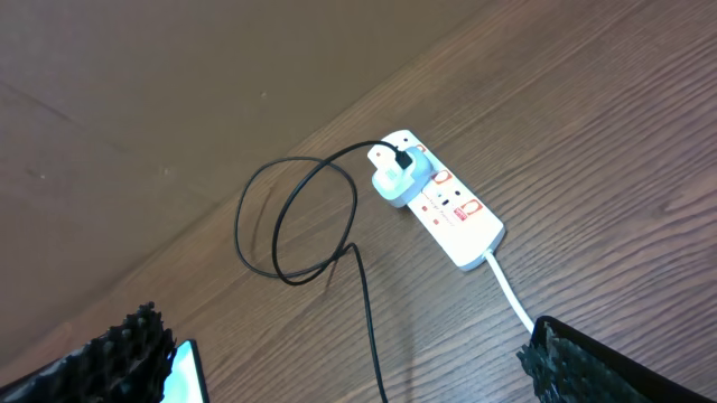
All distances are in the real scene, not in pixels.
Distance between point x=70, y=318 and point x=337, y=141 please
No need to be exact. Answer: 25 inches
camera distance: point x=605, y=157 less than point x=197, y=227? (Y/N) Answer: Y
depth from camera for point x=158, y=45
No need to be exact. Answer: 17 inches
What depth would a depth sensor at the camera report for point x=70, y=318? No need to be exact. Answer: 27 inches
